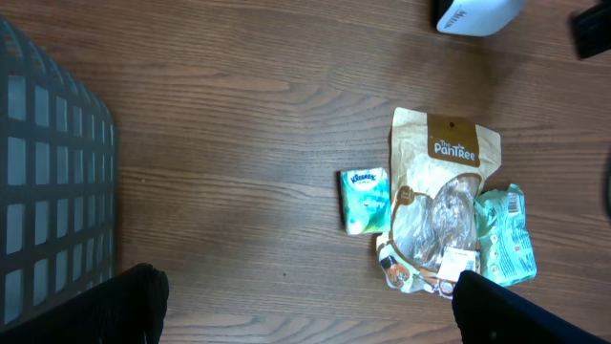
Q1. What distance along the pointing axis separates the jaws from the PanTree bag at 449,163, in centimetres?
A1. 27.3 centimetres

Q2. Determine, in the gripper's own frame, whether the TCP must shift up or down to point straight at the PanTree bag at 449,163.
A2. Down

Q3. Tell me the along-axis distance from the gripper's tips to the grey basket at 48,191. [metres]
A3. 0.095 metres

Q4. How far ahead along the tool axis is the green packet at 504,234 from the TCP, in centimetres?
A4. 24.9 centimetres

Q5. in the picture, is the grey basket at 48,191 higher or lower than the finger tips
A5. Higher

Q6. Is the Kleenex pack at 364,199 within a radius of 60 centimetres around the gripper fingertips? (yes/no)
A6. Yes

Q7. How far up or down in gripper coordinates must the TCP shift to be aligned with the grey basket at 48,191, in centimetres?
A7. Down: 2.2 centimetres

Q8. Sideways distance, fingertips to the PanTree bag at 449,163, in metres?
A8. Right: 0.173 metres

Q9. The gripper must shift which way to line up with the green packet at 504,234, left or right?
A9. Right

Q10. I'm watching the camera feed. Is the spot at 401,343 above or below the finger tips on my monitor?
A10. Below

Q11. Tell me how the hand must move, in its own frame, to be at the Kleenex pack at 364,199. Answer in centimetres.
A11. Right: 6.6 centimetres, down: 11.3 centimetres and forward: 23.9 centimetres

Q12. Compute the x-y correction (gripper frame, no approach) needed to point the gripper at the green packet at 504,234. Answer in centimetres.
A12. Right: 25.2 centimetres and down: 17.2 centimetres

